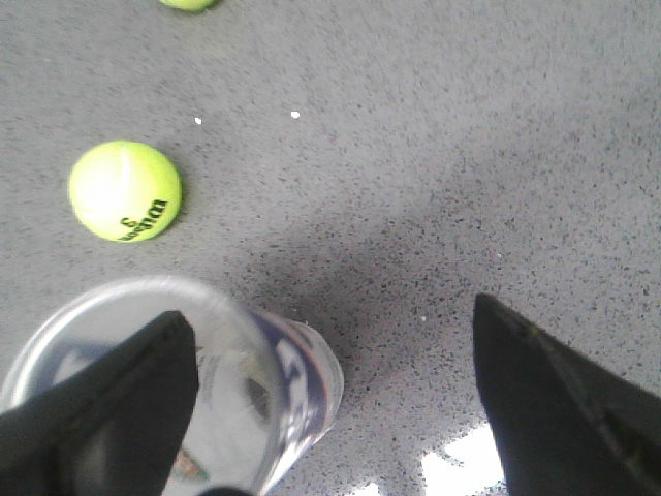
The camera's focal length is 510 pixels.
- How far away does the ball at (x=125, y=190) sit from the point where this was shot, in m? Just the number.
= 0.315
- Work out how far pixel (x=504, y=175) is from the camera's viewpoint. [m] Just the number.
= 0.351
- So how far is the ball at (x=125, y=190) from pixel (x=310, y=27), in m? Just the number.
= 0.195
- What depth does the camera see pixel (x=331, y=206) at, in m? Just the number.
= 0.360
- What's the camera depth reading for pixel (x=168, y=407), in m? Just the number.
= 0.100
